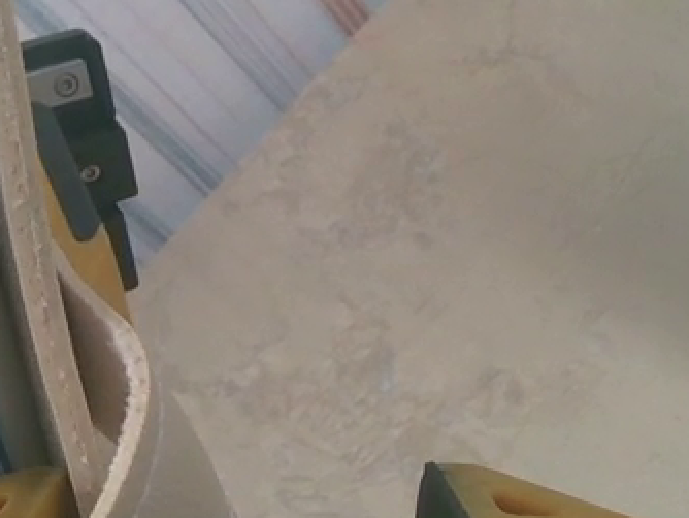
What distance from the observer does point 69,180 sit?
0.507 feet

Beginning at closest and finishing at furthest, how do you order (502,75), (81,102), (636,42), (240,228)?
(81,102) < (636,42) < (502,75) < (240,228)

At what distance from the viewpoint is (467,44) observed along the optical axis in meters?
0.643

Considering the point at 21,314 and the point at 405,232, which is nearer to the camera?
the point at 21,314

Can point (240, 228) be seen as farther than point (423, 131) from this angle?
Yes

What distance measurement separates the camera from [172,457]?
0.081 meters

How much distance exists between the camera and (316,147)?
68.5cm

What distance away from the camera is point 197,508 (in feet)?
0.274

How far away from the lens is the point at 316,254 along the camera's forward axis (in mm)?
593

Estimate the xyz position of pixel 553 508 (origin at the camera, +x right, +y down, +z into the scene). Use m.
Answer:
(0.020, 0.024, 0.084)

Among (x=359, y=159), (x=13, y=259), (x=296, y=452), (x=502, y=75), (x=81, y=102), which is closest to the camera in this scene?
(x=13, y=259)

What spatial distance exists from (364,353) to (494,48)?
264 millimetres

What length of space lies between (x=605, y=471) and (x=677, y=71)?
9.75 inches

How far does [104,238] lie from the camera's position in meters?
0.160

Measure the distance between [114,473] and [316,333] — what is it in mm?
468

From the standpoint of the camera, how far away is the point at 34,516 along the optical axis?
3.01 inches

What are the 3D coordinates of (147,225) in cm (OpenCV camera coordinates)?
(-19.8, -3.3, 80.0)

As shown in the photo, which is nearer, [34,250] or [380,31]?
[34,250]

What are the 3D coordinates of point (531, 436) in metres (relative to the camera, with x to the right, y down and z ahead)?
(0.087, 0.083, 0.402)

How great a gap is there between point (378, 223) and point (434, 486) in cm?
48.5

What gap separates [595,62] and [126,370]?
0.511m

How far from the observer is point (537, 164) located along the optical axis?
514mm
